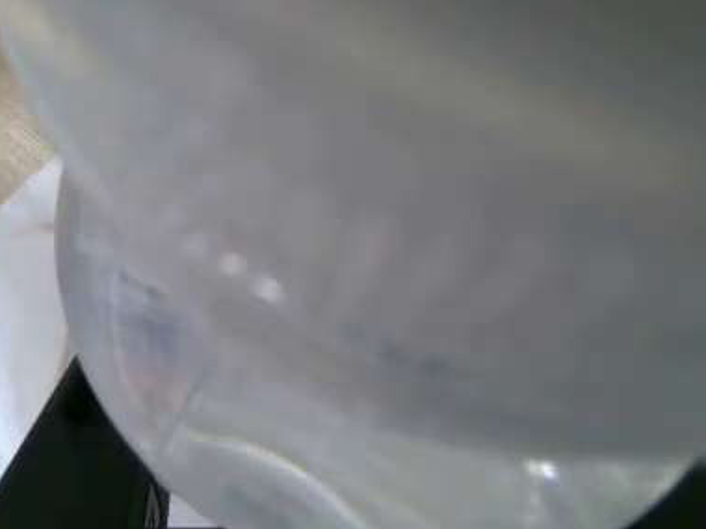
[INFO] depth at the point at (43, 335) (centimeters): 25.6
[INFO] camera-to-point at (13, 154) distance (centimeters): 33.7
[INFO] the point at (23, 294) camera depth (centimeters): 25.9
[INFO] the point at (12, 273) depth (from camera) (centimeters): 26.0
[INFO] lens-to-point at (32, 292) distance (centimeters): 26.0
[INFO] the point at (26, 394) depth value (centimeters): 24.7
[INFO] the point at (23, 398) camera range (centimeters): 24.6
